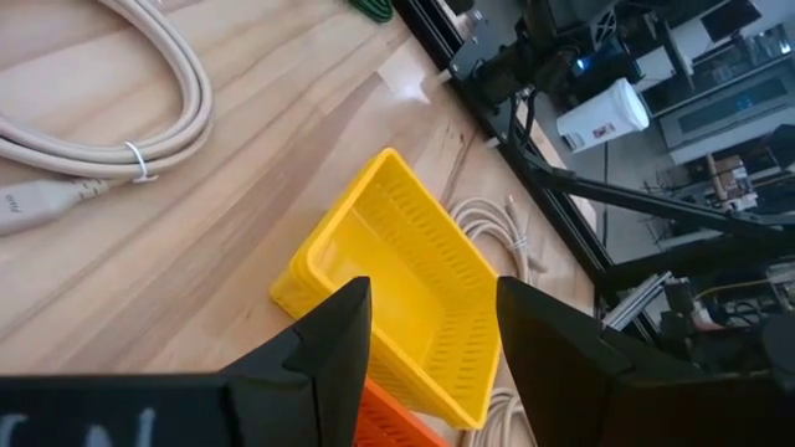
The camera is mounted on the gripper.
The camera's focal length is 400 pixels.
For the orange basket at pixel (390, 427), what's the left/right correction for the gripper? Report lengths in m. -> Left by 0.016 metres.
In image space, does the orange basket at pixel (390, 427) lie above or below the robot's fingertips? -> Below.
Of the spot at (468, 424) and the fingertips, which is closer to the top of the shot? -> The fingertips.
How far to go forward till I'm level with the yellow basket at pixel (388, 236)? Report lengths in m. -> ~0.194 metres.
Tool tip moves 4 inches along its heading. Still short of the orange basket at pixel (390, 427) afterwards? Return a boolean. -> False
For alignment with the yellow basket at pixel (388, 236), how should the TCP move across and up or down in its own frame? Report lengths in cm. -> Left by 2.1 centimetres; down by 5.8 centimetres.
